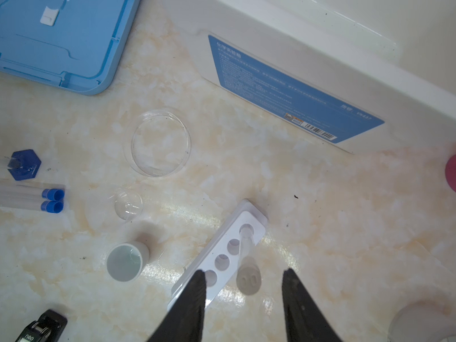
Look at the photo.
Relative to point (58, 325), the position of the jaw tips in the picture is higher.
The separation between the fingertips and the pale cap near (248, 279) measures 2.0 centimeters.
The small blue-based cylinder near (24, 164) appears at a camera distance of 26.8 centimeters.
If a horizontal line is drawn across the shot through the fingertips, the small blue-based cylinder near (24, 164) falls above it.
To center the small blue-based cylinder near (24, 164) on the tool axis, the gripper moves 30.3 centimeters left and 2.5 centimeters down.
